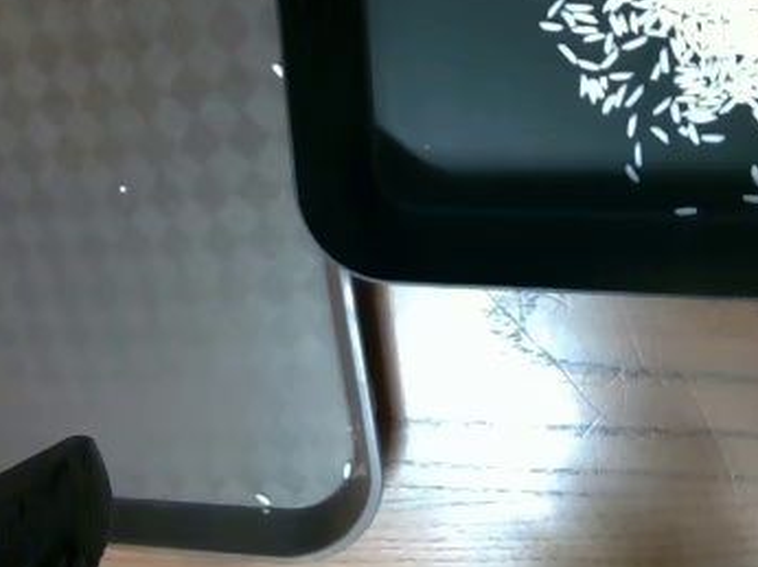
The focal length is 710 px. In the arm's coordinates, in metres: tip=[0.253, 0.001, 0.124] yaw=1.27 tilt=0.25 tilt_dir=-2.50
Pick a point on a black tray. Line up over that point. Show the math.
Black tray: pixel (463, 184)
Going straight down, the gripper lands at: (531, 237)
Error right in the image: about -0.023 m
Error up in the image: about 0.013 m
Image right, in the arm's axes = (cos(yaw), sin(yaw)) = (cos(1.27), sin(1.27)) = (0.296, 0.955)
Image up, in the arm's axes = (-sin(yaw), cos(yaw)) = (-0.955, 0.296)
Move = error right * image right + error up * image up = -0.023 * (0.296, 0.955) + 0.013 * (-0.955, 0.296) = (-0.019, -0.018) m
Target = tip + move = (0.253, 0.001) + (-0.019, -0.018) = (0.234, -0.017) m
Length of the move = sqrt((-0.019)^2 + (-0.018)^2) = 0.026 m
Lined up before moving (within 0.02 m)? 0.026 >= 0.02, so no
